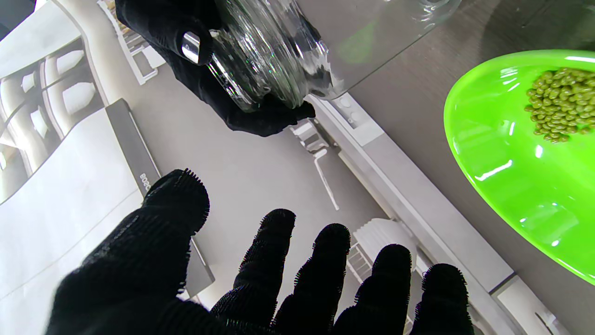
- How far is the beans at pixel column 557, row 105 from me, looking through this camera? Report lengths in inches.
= 6.3
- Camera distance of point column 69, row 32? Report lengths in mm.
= 782
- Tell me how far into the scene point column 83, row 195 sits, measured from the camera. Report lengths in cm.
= 56.7
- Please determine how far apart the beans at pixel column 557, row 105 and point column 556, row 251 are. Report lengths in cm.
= 11.2
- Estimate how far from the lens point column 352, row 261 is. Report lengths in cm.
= 43.2
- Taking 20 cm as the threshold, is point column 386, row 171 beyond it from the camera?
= yes
